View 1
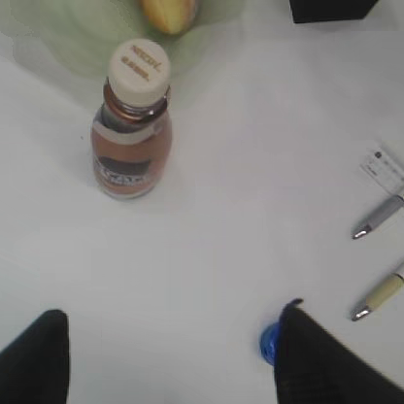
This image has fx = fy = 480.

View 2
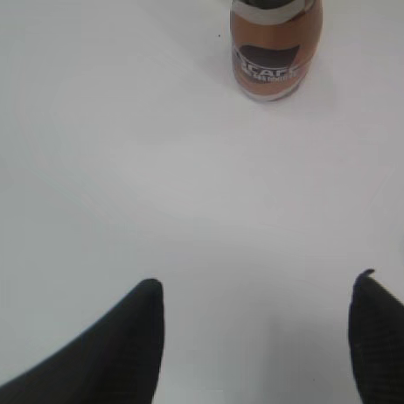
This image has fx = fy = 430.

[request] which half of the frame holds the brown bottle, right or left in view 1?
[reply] Left.
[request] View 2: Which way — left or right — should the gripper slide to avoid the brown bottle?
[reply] Left.
